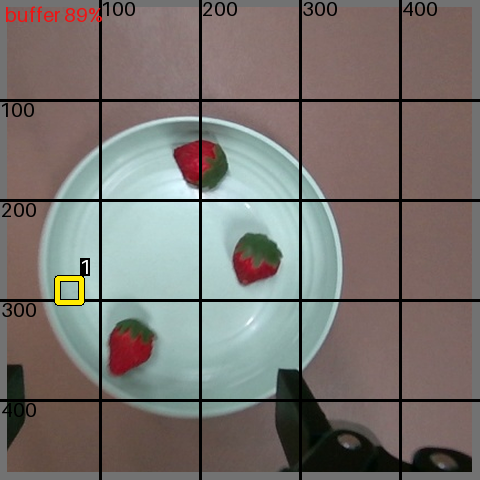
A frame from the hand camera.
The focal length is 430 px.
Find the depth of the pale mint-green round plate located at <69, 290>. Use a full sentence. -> Measured from the camera, the pale mint-green round plate located at <69, 290> is 30.3 centimetres away.
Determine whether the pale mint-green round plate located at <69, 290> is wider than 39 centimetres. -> No.
